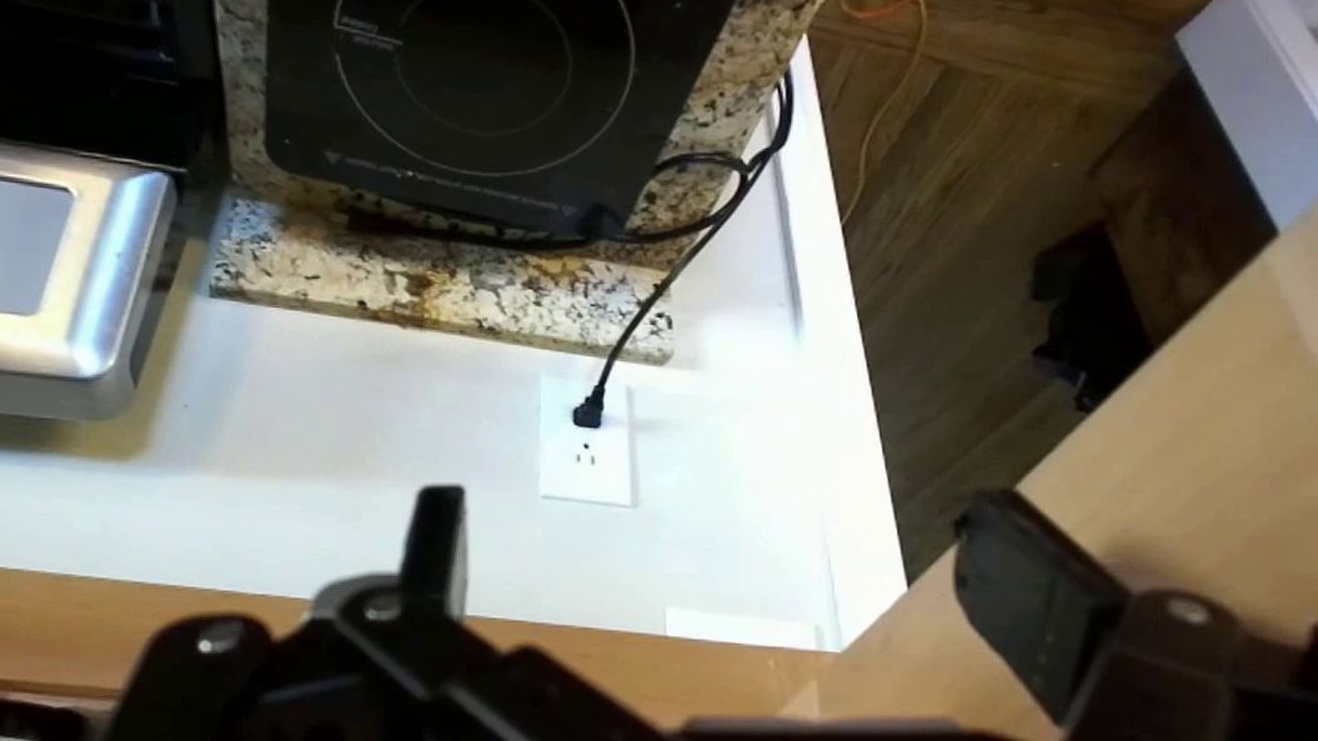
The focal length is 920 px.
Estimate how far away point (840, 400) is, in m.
0.87
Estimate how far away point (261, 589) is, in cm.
67.1
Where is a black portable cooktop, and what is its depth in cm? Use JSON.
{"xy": [476, 104], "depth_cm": 66.2}
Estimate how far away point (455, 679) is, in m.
0.10
